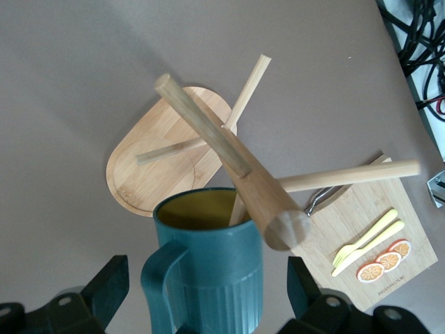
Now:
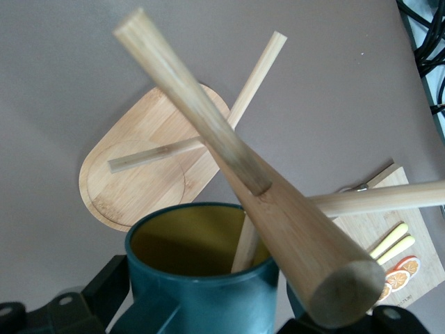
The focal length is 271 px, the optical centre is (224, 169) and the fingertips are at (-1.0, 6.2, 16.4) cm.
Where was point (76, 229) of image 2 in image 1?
[103, 214]
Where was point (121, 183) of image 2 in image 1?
[141, 174]
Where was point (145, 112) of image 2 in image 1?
[160, 114]
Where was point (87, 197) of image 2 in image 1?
[113, 187]
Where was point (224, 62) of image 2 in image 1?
[227, 70]
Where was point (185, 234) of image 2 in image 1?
[195, 211]
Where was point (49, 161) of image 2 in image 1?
[81, 156]
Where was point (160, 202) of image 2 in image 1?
[174, 190]
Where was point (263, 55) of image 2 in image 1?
[253, 71]
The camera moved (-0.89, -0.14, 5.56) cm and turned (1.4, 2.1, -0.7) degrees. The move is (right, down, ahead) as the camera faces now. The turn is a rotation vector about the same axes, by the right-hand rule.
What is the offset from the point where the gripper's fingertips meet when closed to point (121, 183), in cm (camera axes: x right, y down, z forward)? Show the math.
Same point in image 1: (141, 174)
Lens distortion: small
Without the rotation = (141, 174) rotated by (-1.4, -2.1, 0.7) degrees = (130, 180)
Parallax in x = 130 − 121 = 9 px, too small to triangulate
Depth ≈ 33.4 cm
Right of the camera = (x − centre x) × depth / focal length = (121 − 224) × 33.4 / 271 = -12.7 cm
Down from the camera = (y − centre y) × depth / focal length = (183 − 169) × 33.4 / 271 = 1.7 cm
Offset = (right, down, depth) − fingertips = (-12.7, 1.7, 33.4) − (-1.0, 6.2, 16.4) = (-11.7, -4.5, 17.0) cm
Between the fingers? no
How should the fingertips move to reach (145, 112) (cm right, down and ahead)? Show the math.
Same point in image 1: (160, 114)
Lens distortion: small
Without the rotation = (160, 114) rotated by (-1.4, -2.1, 0.7) degrees = (150, 120)
Parallax in y = 120 − 112 = 8 px, too small to triangulate
Depth ≈ 31.0 cm
Right of the camera = (x − centre x) × depth / focal length = (145 − 224) × 31.0 / 271 = -9.0 cm
Down from the camera = (y − centre y) × depth / focal length = (112 − 169) × 31.0 / 271 = -6.5 cm
Offset = (right, down, depth) − fingertips = (-9.0, -6.5, 31.0) − (-1.0, 6.2, 16.4) = (-8.0, -12.7, 14.6) cm
Between the fingers? no
